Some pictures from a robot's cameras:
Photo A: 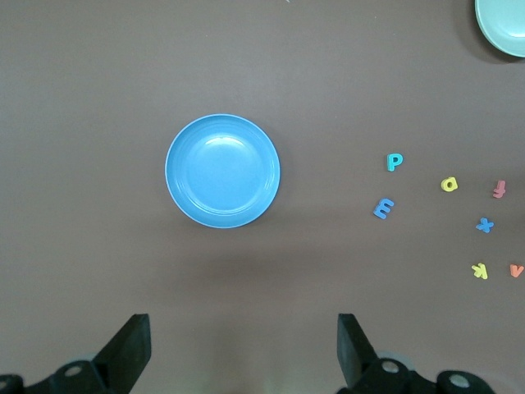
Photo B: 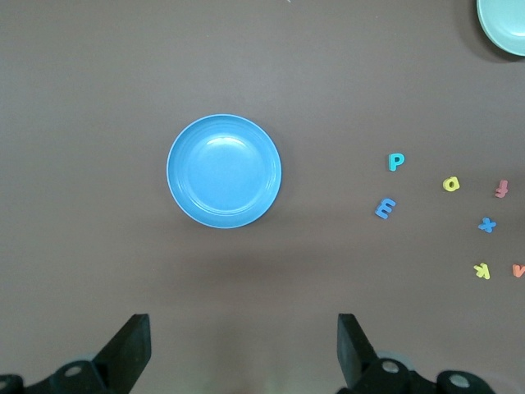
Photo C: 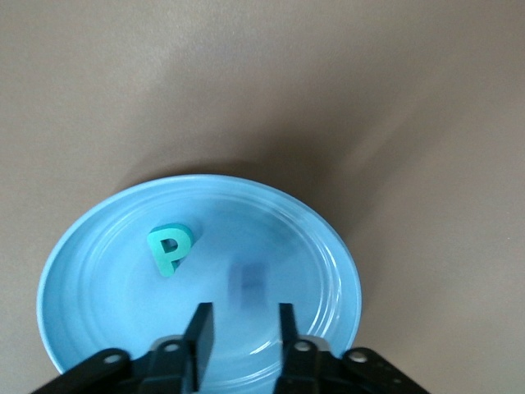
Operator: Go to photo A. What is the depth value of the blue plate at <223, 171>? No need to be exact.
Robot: About 57cm.
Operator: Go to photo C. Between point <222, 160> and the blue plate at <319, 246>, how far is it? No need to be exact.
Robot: About 8cm.
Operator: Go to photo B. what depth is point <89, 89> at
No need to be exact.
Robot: About 54cm.
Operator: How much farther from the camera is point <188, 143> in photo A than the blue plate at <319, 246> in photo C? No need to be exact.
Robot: 35cm.
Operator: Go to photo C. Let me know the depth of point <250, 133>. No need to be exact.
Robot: About 18cm.
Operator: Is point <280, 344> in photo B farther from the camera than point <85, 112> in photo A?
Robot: Yes.
